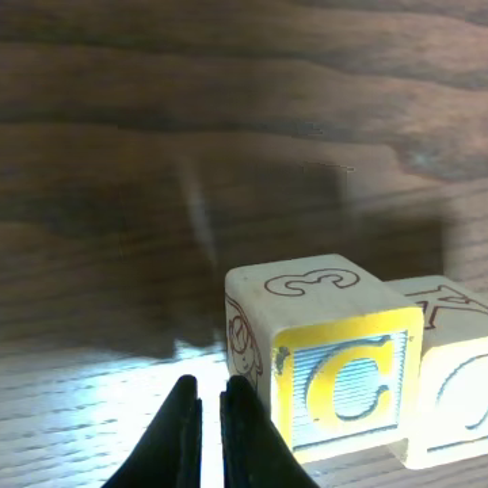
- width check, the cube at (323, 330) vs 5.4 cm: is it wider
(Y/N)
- N.
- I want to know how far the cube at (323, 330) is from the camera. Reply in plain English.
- In camera coordinates, the cube at (323, 330) has a depth of 7.6 cm.
